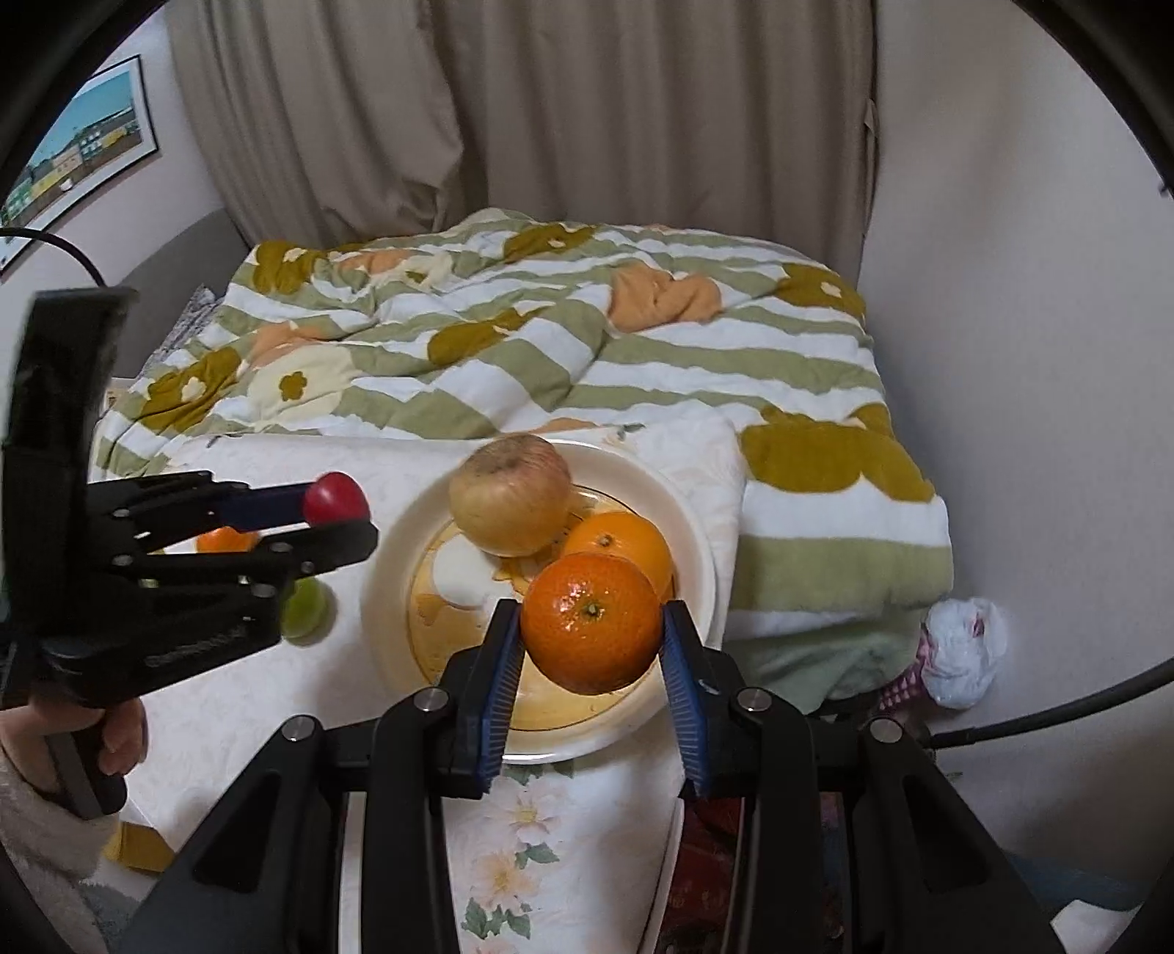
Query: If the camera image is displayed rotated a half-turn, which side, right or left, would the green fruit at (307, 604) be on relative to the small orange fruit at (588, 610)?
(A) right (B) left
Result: A
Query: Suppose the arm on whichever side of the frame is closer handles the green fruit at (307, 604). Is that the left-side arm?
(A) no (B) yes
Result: B
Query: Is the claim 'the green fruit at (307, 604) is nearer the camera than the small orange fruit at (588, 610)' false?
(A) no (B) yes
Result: B
